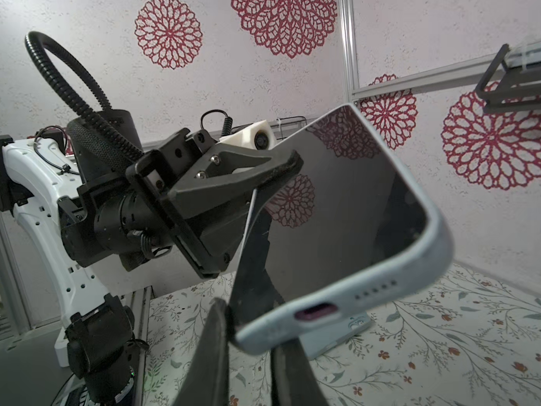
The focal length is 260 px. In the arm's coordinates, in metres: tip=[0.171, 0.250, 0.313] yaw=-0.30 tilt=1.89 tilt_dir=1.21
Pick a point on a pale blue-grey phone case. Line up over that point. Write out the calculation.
Pale blue-grey phone case: pixel (389, 281)
Spot straight below the gripper: (253, 323)
Error right in the picture ≈ 0.038 m
Error up in the picture ≈ -0.025 m, after correcting for the viewing angle (in raw pixels, the point is above the landing spot)
Picture right, in the arm's axes = (cos(yaw), sin(yaw)) = (cos(-0.30), sin(-0.30)) = (0.955, -0.296)
Picture up, in the arm's axes = (-sin(yaw), cos(yaw)) = (0.296, 0.955)
Move = error right · picture right + error up · picture up = 0.038 · (0.955, -0.296) + (-0.025) · (0.296, 0.955) = (0.029, -0.035) m
Target = tip + move = (0.171, 0.250) + (0.029, -0.035) = (0.200, 0.215) m
Distance to move = √(0.029² + (-0.035)²) = 0.045 m
Already lined up (within 0.02 m)? 0.045 ≥ 0.02, so no
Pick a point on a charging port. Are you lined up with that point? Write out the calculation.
Charging port: pixel (318, 312)
Spot straight below the gripper: (253, 323)
Error right in the picture ≈ 0.020 m
Error up in the picture ≈ -0.020 m, after correcting for the viewing angle (in raw pixels, the point is above the landing spot)
Picture right, in the arm's axes = (cos(yaw), sin(yaw)) = (cos(-0.30), sin(-0.30)) = (0.955, -0.296)
Picture up, in the arm's axes = (-sin(yaw), cos(yaw)) = (0.296, 0.955)
Move = error right · picture right + error up · picture up = 0.020 · (0.955, -0.296) + (-0.020) · (0.296, 0.955) = (0.013, -0.025) m
Target = tip + move = (0.171, 0.250) + (0.013, -0.025) = (0.184, 0.225) m
Distance to move = √(0.013² + (-0.025)²) = 0.028 m
Lined up (within 0.02 m)? 0.028 ≥ 0.02, so no
